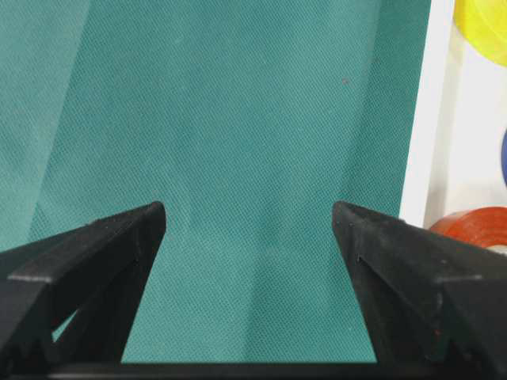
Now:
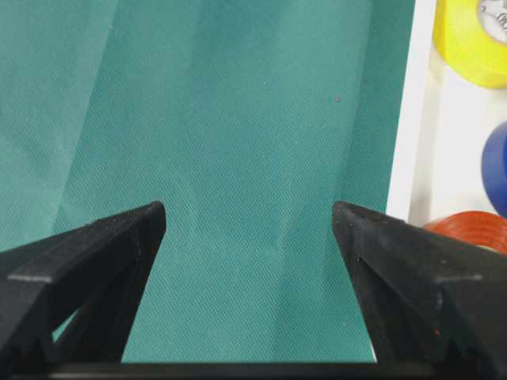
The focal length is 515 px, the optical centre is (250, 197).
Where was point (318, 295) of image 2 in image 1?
[322, 298]
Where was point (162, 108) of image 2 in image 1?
[150, 91]
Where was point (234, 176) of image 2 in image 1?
[231, 168]
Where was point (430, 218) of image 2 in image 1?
[445, 214]
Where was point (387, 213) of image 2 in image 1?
[401, 214]
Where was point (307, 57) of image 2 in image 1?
[313, 33]
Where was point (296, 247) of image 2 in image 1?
[299, 246]
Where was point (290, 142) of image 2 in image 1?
[293, 129]
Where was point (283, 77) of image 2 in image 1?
[285, 56]
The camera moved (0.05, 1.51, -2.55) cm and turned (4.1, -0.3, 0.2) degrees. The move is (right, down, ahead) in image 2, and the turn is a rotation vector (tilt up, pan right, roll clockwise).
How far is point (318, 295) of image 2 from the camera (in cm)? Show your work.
Same point in image 1: (322, 298)
Lens distortion: small
With the camera's turn undone = (322, 298) rotated by (-4.1, 0.3, -0.2) degrees = (326, 337)
Disparity in y = 337 − 295 = 42 px
Pixels from centre = 337 − 197 = 140 px
Depth = (focal length × move down − pixels from centre × move ahead) ÷ disparity = (515 × 1.51 − 140 × (-2.55)) ÷ 42 = (777.65 − (-357)) ÷ 42 = 1134.65 ÷ 42 = 27.0 cm
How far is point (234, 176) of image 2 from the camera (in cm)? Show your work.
Same point in image 1: (231, 168)
Lens distortion: small
With the camera's turn undone = (231, 168) rotated by (-4.1, 0.3, -0.2) degrees = (234, 205)
Disparity in y = 205 − 176 = 29 px
Pixels from centre = 205 − 197 = 8 px
Depth = (focal length × move down − pixels from centre × move ahead) ÷ disparity = (515 × 1.51 − 8 × (-2.55)) ÷ 29 = (777.65 − (-20.4)) ÷ 29 = 798.05 ÷ 29 = 27.5 cm
